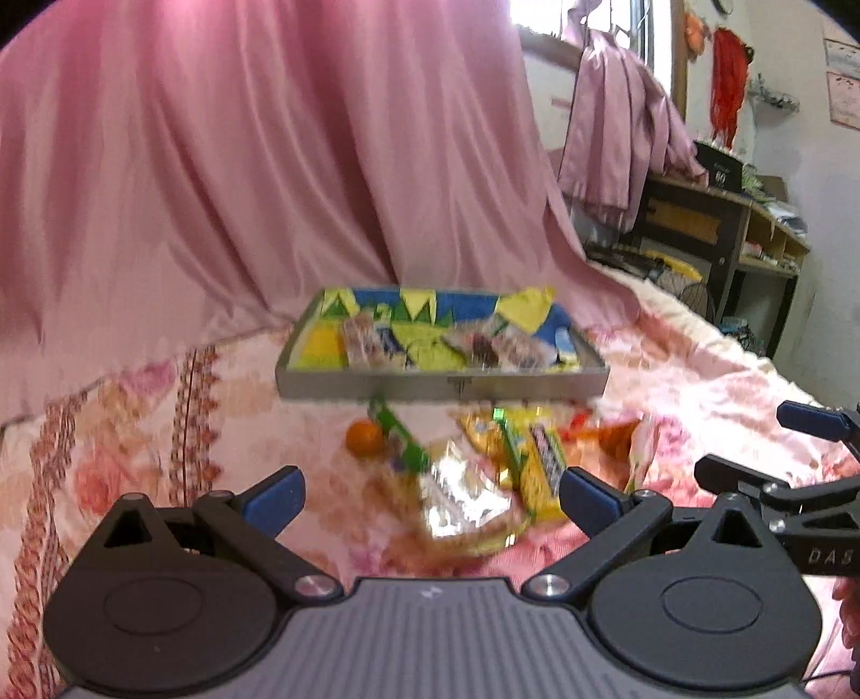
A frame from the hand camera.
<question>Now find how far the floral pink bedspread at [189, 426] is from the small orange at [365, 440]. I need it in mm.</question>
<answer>around 178 mm</answer>
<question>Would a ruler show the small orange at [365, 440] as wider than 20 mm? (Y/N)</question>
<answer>Y</answer>
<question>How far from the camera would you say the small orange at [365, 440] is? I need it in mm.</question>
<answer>around 321 mm</answer>
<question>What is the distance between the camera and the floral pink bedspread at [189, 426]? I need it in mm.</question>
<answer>around 329 mm</answer>
